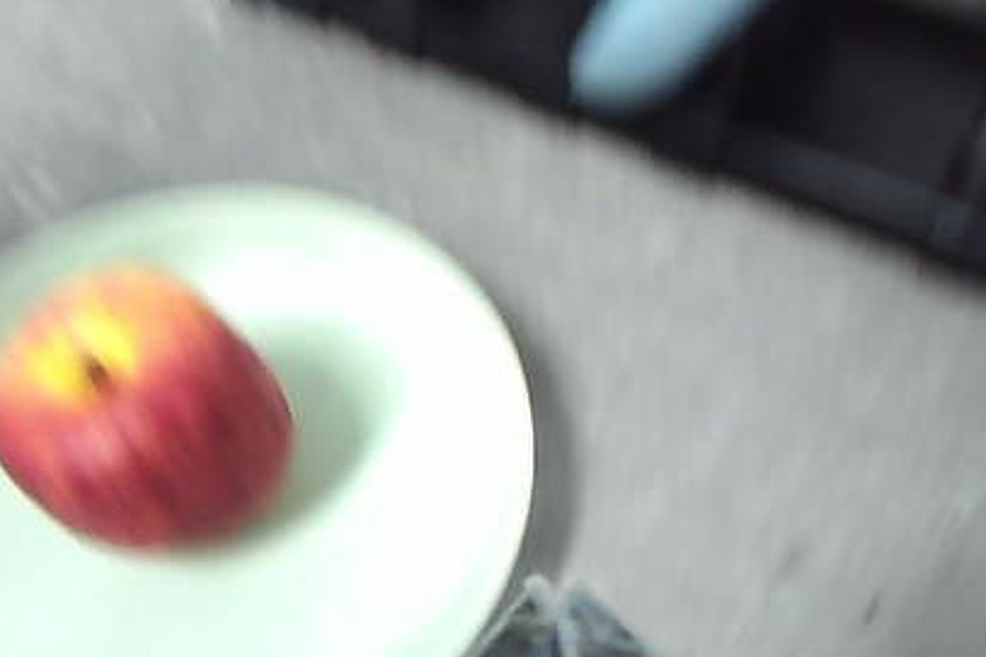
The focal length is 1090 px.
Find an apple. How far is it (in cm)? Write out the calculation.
Location: (136, 418)
Opposite edges: (31, 312), (242, 523)
Size in the image = sqrt((242 - 31)^2 + (523 - 312)^2) = 298 px
Real size: about 7.6 cm
Depth = focal length * real size / size in the image = 1090 * 7.6 / 298 = 27.8 cm
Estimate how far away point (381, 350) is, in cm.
34.4
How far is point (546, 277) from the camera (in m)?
0.363
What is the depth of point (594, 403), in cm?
33.7
